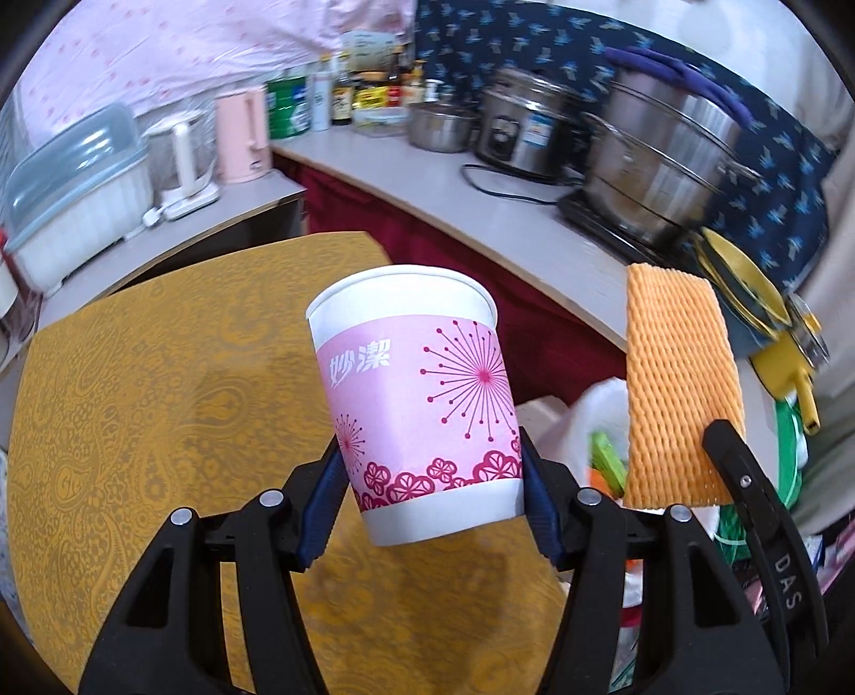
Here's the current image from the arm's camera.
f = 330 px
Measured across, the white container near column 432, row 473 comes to six centimetres.
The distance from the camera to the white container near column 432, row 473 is eight centimetres.
